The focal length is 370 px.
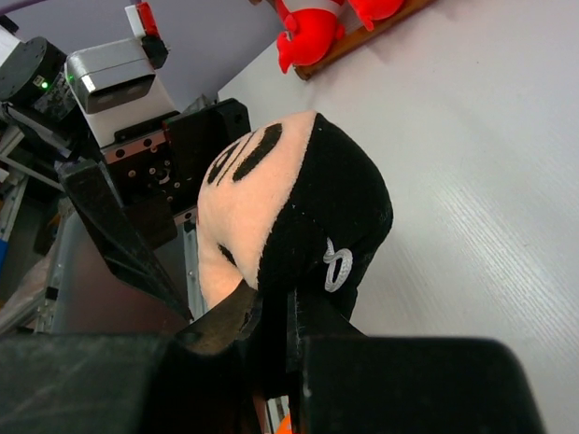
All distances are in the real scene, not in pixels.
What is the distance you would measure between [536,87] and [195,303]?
51.2 cm

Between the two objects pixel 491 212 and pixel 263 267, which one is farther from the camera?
pixel 491 212

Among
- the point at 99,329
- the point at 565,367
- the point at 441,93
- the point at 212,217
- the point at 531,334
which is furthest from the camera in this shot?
the point at 99,329

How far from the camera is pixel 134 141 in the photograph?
0.832 feet

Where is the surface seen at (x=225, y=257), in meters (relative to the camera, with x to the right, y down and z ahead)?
(-0.024, 0.015, 0.138)

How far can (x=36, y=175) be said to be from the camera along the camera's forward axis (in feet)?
7.21

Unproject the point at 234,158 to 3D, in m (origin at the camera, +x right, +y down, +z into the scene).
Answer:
(-0.021, -0.022, 0.140)

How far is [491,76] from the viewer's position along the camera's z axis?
423 millimetres

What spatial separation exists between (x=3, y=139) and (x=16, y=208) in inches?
18.43

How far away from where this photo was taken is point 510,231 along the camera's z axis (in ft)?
1.10

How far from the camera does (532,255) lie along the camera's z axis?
31.6cm

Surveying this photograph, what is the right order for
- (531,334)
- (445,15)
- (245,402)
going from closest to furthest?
1. (245,402)
2. (531,334)
3. (445,15)

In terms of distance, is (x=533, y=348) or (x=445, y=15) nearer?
(x=533, y=348)

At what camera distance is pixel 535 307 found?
297 millimetres

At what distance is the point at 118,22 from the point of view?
2.366 feet

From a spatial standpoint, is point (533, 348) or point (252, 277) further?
point (533, 348)

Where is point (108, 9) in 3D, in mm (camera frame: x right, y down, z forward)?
(-345, -395, 703)

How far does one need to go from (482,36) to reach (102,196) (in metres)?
0.47

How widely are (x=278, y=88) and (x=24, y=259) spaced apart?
1.85 meters

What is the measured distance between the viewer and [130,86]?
0.22 m

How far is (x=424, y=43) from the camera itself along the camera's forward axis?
1.684 feet

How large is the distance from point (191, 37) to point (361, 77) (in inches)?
16.31

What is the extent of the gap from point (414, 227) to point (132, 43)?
31.1 centimetres
